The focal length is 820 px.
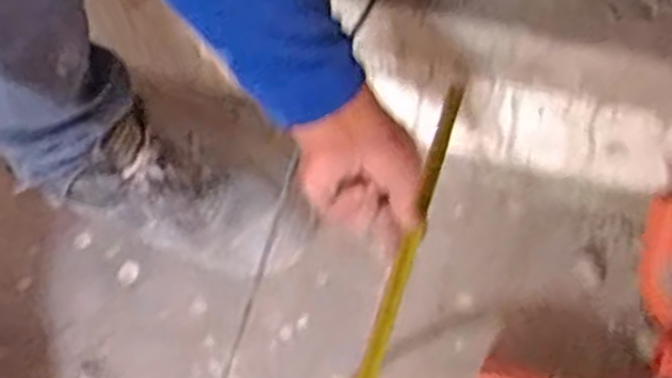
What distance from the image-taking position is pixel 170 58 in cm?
83.4

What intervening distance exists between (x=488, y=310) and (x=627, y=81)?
0.25m

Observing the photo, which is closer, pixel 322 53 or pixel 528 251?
pixel 322 53

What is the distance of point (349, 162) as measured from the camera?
59.0cm

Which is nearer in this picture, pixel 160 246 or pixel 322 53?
pixel 322 53

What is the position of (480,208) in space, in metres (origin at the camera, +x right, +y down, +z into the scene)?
(0.144, 0.019, 0.816)

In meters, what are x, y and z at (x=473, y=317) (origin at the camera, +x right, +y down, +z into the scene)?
(0.127, 0.119, 0.761)

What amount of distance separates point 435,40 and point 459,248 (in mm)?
212

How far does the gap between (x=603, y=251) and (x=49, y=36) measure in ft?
1.73

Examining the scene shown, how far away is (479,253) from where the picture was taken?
791mm

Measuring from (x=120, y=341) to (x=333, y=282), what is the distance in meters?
0.21

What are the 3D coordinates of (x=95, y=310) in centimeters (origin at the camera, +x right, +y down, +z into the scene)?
(-23.0, 11.6, 78.7)

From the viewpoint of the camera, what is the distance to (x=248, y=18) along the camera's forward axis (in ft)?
1.52

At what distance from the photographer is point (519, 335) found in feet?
2.46

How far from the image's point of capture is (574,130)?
0.74 m

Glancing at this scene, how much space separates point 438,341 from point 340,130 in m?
0.27

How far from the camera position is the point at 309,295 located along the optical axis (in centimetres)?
77.9

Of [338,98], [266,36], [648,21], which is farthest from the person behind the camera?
[648,21]

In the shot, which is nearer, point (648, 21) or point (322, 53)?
point (322, 53)

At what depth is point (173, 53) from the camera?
828mm

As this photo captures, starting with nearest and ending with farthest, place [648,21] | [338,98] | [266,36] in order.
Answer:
[266,36] → [338,98] → [648,21]

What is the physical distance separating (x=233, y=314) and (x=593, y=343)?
1.081 feet

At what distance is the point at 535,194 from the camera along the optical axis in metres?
0.81
